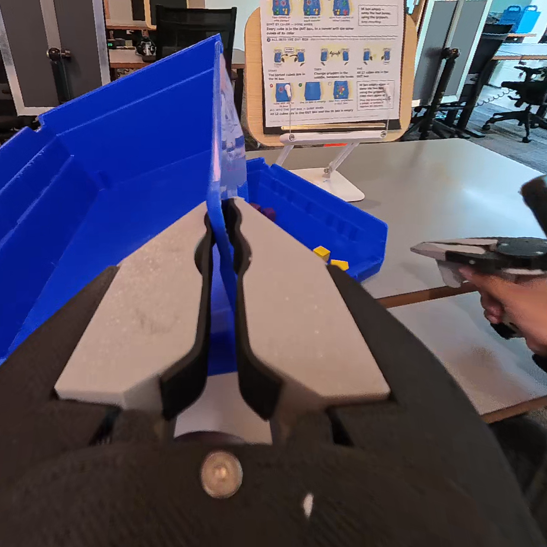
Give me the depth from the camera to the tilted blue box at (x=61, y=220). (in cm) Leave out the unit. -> 29.6
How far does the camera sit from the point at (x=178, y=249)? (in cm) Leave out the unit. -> 9.7
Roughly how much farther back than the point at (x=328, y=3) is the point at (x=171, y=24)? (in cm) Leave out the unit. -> 106.8
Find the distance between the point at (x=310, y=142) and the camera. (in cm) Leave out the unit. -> 63.6
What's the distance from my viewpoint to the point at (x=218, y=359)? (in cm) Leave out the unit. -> 14.6
